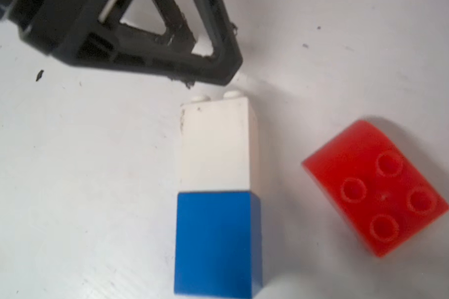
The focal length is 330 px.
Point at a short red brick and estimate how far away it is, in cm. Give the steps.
Pixel: (378, 189)
Opposite edges: (342, 213), (408, 160)
Size in the image = √((408 − 342)² + (213 − 160)²) = 85 px
Physical size ≈ 3.2 cm
Distance from the camera = focal length × physical size ÷ size in the image = 330 × 3.2 ÷ 85 = 12.4 cm
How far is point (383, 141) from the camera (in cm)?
13.5
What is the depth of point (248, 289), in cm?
12.6
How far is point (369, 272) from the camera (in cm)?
14.0
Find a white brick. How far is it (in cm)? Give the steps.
Pixel: (215, 145)
Opposite edges: (218, 99), (218, 191)
Size in the image = 191 − 99 = 92 px
Physical size ≈ 3.9 cm
Distance from the camera = focal length × physical size ÷ size in the image = 330 × 3.9 ÷ 92 = 14.0 cm
